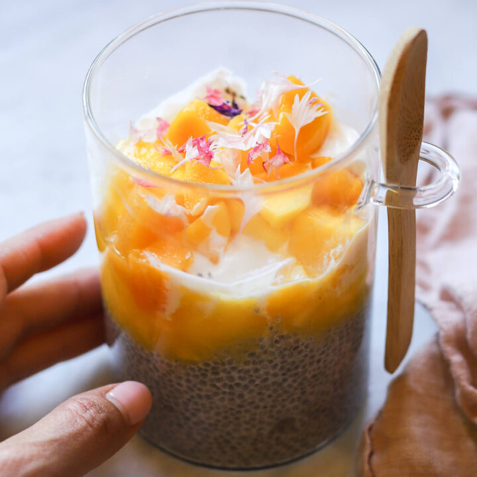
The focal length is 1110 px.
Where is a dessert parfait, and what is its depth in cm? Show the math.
Position in the image: (240, 270)
Edge pixels: (227, 71), (247, 466)
Apparent size = sqrt((247 - 227)**2 + (466 - 71)**2) = 396 px
Actual size ~ 12.7 cm
Depth = focal length * actual size / apparent size = 1110 * 12.7 / 396 = 35.6 cm
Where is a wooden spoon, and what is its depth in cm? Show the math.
Position in the image: (403, 173)
Edge pixels: (395, 370), (408, 30)
Apparent size = sqrt((408 - 395)**2 + (370 - 30)**2) = 340 px
Actual size ~ 10.4 cm
Depth = focal length * actual size / apparent size = 1110 * 10.4 / 340 = 34.0 cm
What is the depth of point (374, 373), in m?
0.434
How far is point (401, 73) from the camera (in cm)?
32.1
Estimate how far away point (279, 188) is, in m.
0.327
